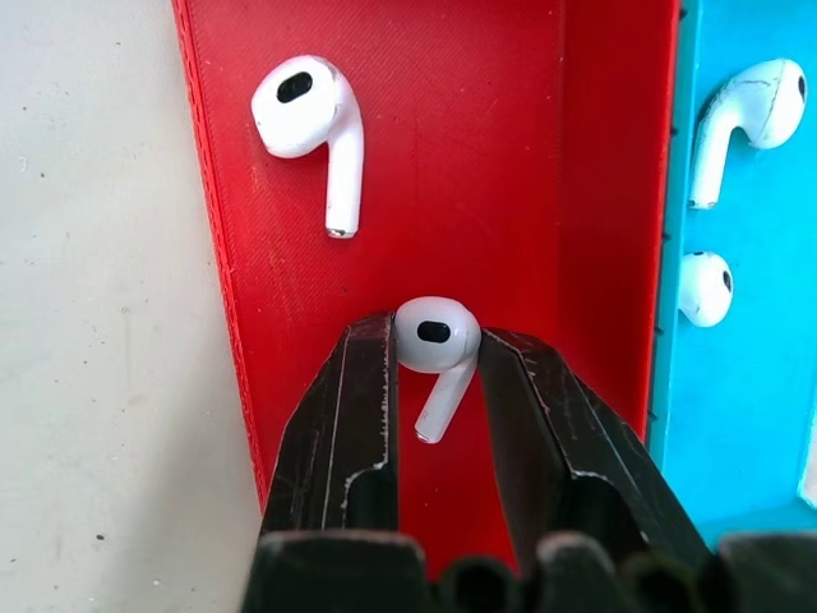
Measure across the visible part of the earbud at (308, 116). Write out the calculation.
True size: about 2.4 cm
Opposite edges: (273, 69), (361, 189)
Size in pixels = sqrt((361 - 273)^2 + (189 - 69)^2) = 149 px
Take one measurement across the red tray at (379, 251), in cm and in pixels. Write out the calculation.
True size: about 7.7 cm
Opposite edges: (217, 251), (658, 251)
Size in pixels = 658 - 217 = 441 px
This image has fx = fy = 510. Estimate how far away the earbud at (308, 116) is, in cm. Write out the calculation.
Distance = focal length * true size / size in pixels = 510 * 2.4 / 149 = 8.2 cm
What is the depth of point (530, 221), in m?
0.11
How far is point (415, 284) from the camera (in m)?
0.10
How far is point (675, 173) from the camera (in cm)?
7.8
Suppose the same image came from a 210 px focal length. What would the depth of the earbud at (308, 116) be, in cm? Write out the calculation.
Distance = focal length * true size / size in pixels = 210 * 2.4 / 149 = 3.4 cm
